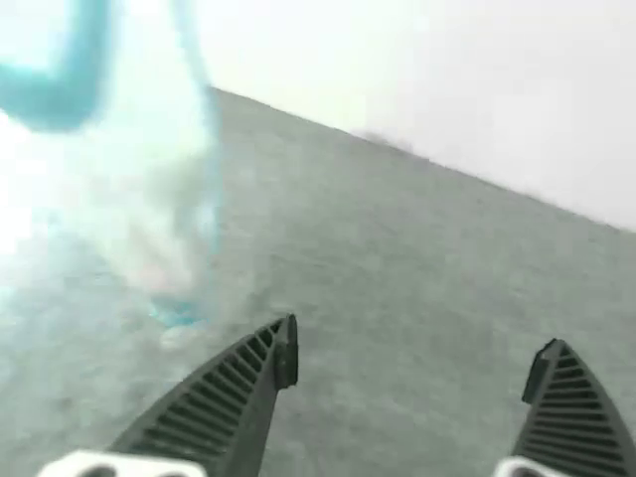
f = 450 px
Hey, which is nearer the camera, the spot at 272,67 or the spot at 465,259?
[A] the spot at 272,67 [B] the spot at 465,259
B
Find the depth of the spot at 284,428.
[A] 8.7 cm [B] 12.5 cm [C] 26.1 cm [D] 18.1 cm
C
Could you estimate how far the spot at 466,200 is from the camera?
[A] 39.6 cm [B] 23.1 cm
A
